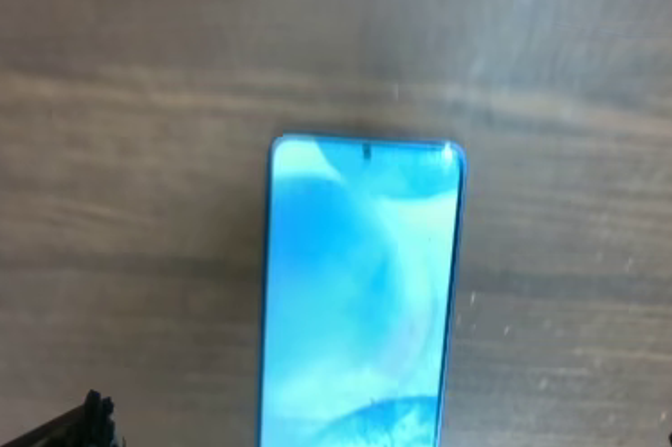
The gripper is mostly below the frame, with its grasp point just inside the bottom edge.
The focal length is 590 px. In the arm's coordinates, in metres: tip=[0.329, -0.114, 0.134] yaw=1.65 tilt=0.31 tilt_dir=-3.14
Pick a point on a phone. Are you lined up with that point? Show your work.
Phone: pixel (364, 209)
Where the gripper would land: (390, 267)
Offset right in the picture ≈ -0.010 m
Offset up in the picture ≈ 0.022 m
Picture right, in the arm's axes = (cos(yaw), sin(yaw)) = (cos(1.65), sin(1.65)) = (-0.079, 0.997)
Picture up, in the arm's axes = (-sin(yaw), cos(yaw)) = (-0.997, -0.079)
Move = offset right × picture right + offset up × picture up = -0.010 × (-0.079, 0.997) + 0.022 × (-0.997, -0.079) = (-0.021, -0.012) m
New position = tip + move = (0.329, -0.114) + (-0.021, -0.012) = (0.308, -0.126) m
Distance to move = √((-0.021)² + (-0.012)²) = 0.024 m
Lined up (within 0.02 m)? 0.024 ≥ 0.02, so no
